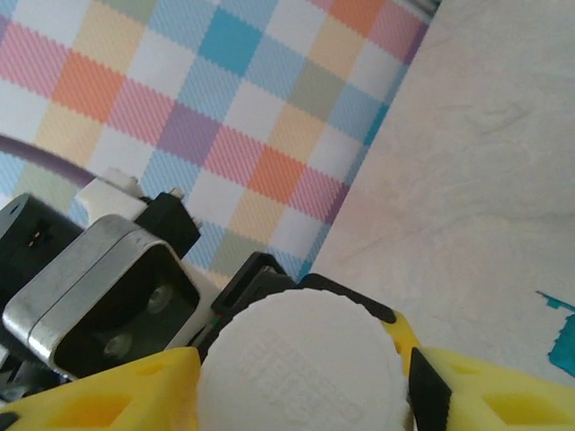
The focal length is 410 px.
Q: How far are the surface at x=570, y=375 and the surface at x=527, y=255 from each other?
A: The direct distance between the surface at x=570, y=375 and the surface at x=527, y=255 works out to 10.6 cm.
Q: how far apart the surface at x=195, y=201 and the surface at x=396, y=164
A: The surface at x=195, y=201 and the surface at x=396, y=164 sit about 36.3 cm from each other.
Q: Compared with the surface at x=396, y=164, is the surface at x=57, y=235 farther from the camera? (Y/N)
A: N
Q: How far is the surface at x=551, y=79 from the surface at x=57, y=235?
A: The distance from the surface at x=551, y=79 to the surface at x=57, y=235 is 46.1 cm.
Q: In this photo, does the surface at x=570, y=375 lie less than 60 cm from the point the shot was taken from? (Y/N)
A: Y
